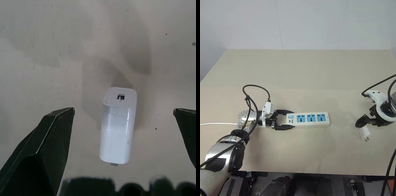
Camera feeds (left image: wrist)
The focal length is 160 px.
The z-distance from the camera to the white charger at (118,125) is 11.6 centimetres.
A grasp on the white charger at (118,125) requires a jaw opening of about 2.4 centimetres.
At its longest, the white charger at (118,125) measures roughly 5.8 centimetres.
